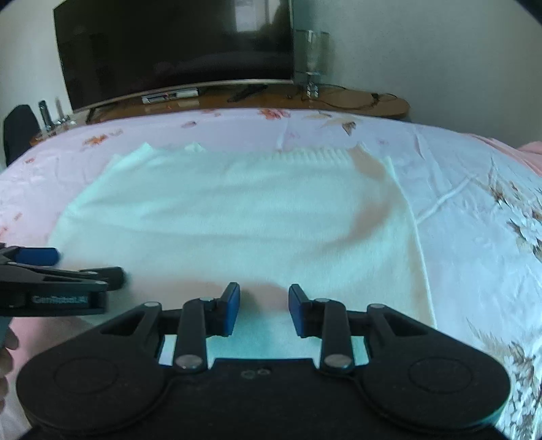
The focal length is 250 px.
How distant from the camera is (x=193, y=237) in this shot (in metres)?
0.22

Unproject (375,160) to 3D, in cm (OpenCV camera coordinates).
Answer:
(13.3, -8.2, 27.3)

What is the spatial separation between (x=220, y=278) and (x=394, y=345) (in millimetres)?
145

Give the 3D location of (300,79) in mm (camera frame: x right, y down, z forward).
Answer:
(154, -621, 908)

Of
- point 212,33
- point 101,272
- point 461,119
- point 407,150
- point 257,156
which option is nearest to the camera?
point 101,272

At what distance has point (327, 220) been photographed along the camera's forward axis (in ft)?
0.74

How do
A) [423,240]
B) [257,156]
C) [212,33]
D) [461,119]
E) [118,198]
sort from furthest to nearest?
[461,119]
[212,33]
[257,156]
[118,198]
[423,240]

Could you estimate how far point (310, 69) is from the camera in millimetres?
875

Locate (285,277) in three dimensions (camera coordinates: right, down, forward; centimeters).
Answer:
(1.6, 3.6, 18.4)

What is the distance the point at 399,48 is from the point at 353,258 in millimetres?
1158

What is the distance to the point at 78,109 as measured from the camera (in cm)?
97.4

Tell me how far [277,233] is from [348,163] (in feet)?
0.48

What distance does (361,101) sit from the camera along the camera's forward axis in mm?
834

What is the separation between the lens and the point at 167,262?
0.20 m

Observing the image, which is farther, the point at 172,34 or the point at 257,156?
the point at 172,34

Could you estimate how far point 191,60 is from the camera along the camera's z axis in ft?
2.64

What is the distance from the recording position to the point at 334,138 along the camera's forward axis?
38.4 cm

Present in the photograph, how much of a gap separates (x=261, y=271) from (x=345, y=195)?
0.408 feet

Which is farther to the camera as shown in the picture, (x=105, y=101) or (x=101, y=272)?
(x=105, y=101)

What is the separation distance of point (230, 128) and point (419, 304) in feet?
1.30

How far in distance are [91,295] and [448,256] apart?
0.29 m

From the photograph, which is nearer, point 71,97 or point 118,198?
point 118,198

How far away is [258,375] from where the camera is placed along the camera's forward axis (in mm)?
53
